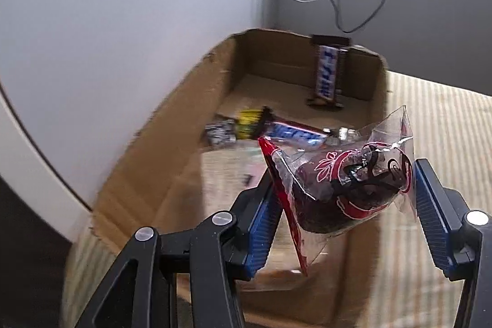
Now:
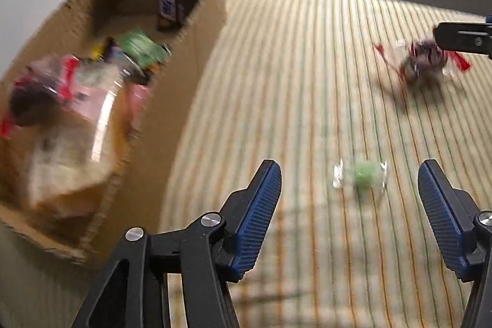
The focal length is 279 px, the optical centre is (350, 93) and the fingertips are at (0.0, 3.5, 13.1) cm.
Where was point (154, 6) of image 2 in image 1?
[303, 80]
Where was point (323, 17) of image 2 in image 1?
[451, 113]
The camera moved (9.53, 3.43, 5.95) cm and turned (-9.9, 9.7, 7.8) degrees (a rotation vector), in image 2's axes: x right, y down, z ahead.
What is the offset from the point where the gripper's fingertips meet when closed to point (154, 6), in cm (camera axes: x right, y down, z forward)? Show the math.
Same point in image 1: (303, 80)
Lens distortion: too large to triangulate
Estimated depth: about 23.5 cm
Right of the camera: about -21.1 cm
Down from the camera: about -9.4 cm
Offset = (right, down, depth) - fingertips = (-21.1, -9.4, 23.5) - (0.0, 3.5, 13.1) = (-21.1, -12.9, 10.4) cm
Between the fingers? no
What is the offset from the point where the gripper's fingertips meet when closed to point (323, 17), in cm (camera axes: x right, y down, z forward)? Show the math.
Same point in image 1: (451, 113)
Lens distortion: too large to triangulate
Estimated depth: about 28.8 cm
Right of the camera: about -2.8 cm
Down from the camera: about -8.1 cm
Offset = (right, down, depth) - fingertips = (-2.8, -8.1, 28.8) - (0.0, 3.5, 13.1) = (-2.8, -11.6, 15.7) cm
Between the fingers? no
